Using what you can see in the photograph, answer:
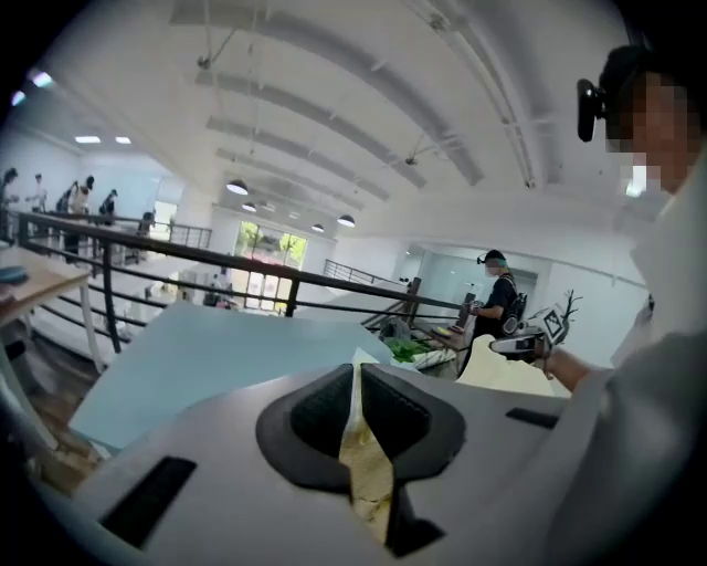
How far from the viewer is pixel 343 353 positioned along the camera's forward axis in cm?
82.0

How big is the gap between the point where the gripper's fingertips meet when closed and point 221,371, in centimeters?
60.5

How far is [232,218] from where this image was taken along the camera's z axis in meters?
5.781

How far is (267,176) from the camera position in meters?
5.090

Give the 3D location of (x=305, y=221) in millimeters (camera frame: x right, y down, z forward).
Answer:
(-2223, -2635, 7034)

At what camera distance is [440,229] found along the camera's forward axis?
3.906 meters

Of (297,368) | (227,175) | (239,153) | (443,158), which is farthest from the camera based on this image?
(227,175)

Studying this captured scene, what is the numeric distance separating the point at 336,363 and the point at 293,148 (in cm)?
516.2

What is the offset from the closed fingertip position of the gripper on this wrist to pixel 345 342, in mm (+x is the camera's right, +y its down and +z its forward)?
(-69, 306, 839)

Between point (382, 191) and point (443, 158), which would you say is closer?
point (443, 158)

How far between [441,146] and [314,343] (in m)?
3.568

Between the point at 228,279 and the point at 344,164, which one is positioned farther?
the point at 228,279

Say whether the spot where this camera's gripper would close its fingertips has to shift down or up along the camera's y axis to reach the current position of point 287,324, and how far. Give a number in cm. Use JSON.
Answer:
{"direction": "down", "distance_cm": 21.2}

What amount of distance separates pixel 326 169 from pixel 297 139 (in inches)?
45.02

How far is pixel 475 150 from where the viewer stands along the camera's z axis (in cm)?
214.6

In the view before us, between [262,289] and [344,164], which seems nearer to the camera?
[344,164]

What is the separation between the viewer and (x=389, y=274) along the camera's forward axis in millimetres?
5264

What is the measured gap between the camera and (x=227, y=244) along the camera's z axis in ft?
19.244

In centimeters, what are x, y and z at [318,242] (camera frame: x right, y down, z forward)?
(-165.3, -172.1, 730.5)

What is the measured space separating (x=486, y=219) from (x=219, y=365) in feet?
14.501

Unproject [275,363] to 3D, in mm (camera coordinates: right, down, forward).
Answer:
(-313, 323, 583)

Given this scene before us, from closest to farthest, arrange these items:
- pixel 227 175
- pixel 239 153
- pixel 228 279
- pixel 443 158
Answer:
pixel 443 158
pixel 239 153
pixel 227 175
pixel 228 279

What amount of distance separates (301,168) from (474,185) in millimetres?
4889

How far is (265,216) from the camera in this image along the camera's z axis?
6.271 meters

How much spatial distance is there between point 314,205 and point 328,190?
118.7 cm

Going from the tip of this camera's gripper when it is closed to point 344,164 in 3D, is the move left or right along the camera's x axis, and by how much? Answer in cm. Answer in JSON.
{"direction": "left", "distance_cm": 33.5}

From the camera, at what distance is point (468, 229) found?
10.780 ft
